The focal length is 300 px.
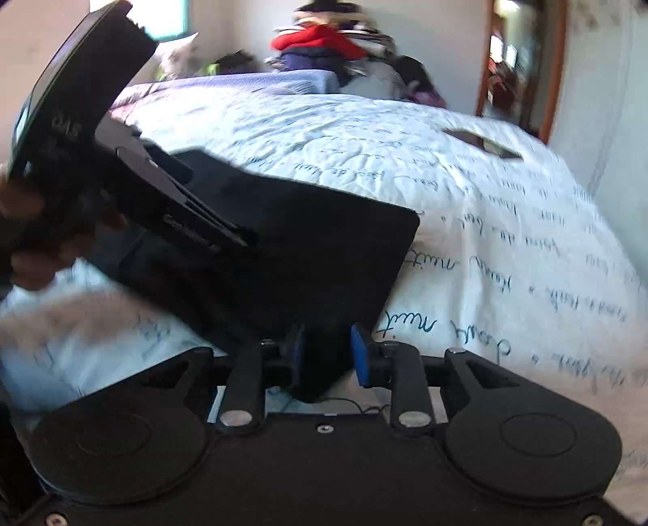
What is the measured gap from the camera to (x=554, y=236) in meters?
0.243

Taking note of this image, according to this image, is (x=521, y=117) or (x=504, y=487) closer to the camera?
(x=504, y=487)

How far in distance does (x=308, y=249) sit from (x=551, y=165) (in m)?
0.491

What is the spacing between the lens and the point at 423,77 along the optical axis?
6.734ft

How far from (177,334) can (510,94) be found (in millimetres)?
4764

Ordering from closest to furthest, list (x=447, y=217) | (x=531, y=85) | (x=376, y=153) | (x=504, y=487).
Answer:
1. (x=504, y=487)
2. (x=447, y=217)
3. (x=376, y=153)
4. (x=531, y=85)

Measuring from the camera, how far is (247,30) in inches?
95.17

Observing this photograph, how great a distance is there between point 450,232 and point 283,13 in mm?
3137

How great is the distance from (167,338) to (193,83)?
182.1 cm

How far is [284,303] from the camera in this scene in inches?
7.00

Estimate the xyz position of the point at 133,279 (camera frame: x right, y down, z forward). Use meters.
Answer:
(-0.141, 0.012, 0.189)

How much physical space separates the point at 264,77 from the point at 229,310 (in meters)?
1.469

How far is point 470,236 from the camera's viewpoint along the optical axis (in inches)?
9.57

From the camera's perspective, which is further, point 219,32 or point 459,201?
point 219,32

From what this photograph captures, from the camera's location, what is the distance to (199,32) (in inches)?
86.65

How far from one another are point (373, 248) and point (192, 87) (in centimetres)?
177.2

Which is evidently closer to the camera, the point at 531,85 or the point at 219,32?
the point at 219,32

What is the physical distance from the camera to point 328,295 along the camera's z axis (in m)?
0.183

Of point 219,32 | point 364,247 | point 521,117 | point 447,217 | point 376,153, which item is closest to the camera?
point 364,247

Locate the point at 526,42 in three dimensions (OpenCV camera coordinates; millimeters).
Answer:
(2748, -3037, 2595)

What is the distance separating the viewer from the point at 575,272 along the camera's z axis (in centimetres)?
20.2

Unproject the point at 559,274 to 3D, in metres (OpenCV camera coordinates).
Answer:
(0.200, 0.010, 0.203)

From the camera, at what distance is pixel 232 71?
2.474 metres
